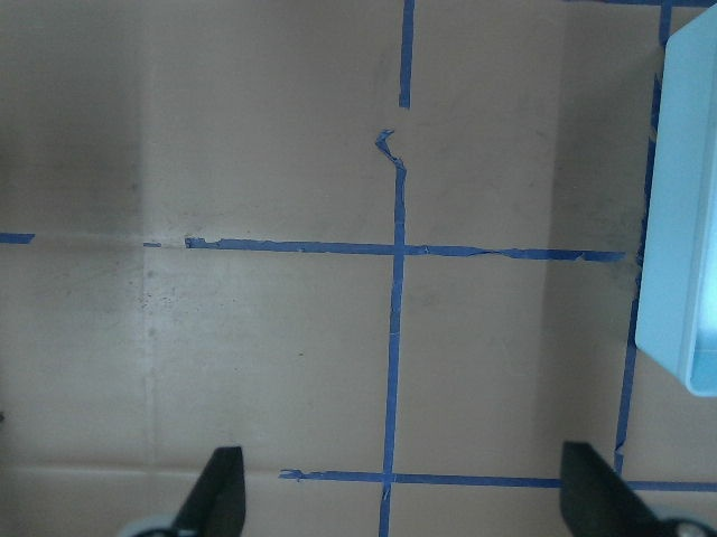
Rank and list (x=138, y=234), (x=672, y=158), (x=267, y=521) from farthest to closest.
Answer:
(x=267, y=521), (x=138, y=234), (x=672, y=158)

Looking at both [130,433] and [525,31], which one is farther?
[130,433]

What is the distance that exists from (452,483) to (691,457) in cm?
25.1

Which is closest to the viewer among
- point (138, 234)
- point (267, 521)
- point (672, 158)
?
point (672, 158)

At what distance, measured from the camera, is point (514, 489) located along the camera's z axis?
21.37 inches

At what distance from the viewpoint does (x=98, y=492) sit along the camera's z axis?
0.55 m

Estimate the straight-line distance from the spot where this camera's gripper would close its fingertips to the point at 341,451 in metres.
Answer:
0.40

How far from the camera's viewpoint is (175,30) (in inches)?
18.92

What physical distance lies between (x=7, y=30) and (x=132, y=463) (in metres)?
0.44

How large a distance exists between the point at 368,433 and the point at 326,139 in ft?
0.98

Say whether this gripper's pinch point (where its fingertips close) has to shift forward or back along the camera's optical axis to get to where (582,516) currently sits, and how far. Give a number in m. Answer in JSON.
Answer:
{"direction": "back", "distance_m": 0.028}

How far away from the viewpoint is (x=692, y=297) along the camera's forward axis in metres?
0.42

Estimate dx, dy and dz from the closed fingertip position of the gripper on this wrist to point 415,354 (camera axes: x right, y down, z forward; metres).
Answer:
(0.039, 0.030, 0.363)

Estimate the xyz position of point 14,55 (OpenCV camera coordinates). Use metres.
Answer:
(-0.332, -0.198, 0.485)

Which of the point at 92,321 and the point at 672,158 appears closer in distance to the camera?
the point at 672,158

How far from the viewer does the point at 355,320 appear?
51.9 cm

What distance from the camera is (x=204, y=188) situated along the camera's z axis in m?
0.50

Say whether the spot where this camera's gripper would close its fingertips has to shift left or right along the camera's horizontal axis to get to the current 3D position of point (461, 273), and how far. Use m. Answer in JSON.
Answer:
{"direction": "right", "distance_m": 0.084}

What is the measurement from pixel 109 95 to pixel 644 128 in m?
0.51

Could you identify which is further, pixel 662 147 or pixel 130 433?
pixel 130 433

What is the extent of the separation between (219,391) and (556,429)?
349mm

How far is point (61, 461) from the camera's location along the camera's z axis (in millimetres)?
543

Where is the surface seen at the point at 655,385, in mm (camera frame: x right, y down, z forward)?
(296, 123, 526)

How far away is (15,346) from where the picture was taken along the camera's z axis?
526 millimetres

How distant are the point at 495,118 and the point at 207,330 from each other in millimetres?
350

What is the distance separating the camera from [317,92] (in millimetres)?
487

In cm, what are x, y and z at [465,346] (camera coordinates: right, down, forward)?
(10.1, 8.2, 52.2)
